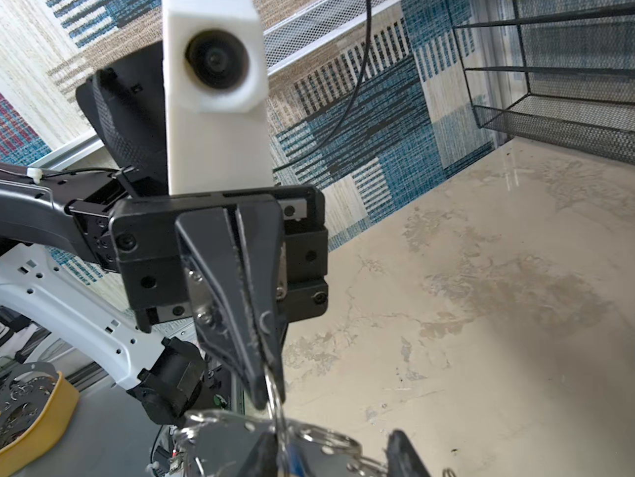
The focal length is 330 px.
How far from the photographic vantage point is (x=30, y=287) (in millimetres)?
381

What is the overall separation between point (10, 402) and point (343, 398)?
2.540 feet

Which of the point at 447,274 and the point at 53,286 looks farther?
the point at 447,274

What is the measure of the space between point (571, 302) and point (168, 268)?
0.445 m

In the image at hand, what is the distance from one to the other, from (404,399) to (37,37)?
74.1 centimetres

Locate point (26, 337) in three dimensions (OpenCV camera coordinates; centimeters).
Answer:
(-92.5, 30.0, 109.9)

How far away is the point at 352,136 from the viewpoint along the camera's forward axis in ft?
2.379

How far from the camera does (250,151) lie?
0.162 meters

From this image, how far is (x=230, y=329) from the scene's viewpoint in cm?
11.6

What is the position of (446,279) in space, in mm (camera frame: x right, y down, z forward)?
(204, 61, 513)

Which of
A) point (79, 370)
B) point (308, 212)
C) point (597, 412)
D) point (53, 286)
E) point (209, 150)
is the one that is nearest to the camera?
point (209, 150)

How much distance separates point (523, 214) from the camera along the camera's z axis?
0.541 m

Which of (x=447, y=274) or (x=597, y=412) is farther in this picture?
(x=447, y=274)

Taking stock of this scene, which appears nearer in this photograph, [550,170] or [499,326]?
[499,326]

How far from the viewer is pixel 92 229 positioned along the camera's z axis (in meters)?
0.263

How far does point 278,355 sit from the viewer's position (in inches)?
4.21

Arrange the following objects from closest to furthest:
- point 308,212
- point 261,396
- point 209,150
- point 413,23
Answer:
point 261,396
point 209,150
point 308,212
point 413,23

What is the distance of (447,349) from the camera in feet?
1.372

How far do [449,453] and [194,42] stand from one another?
0.386 meters

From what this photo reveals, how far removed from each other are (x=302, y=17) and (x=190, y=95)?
1.792 ft

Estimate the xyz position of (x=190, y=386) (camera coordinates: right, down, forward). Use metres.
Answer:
(-0.172, 0.191, 0.456)

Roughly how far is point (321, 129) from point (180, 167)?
0.581 metres

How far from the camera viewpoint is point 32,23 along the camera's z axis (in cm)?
55.3
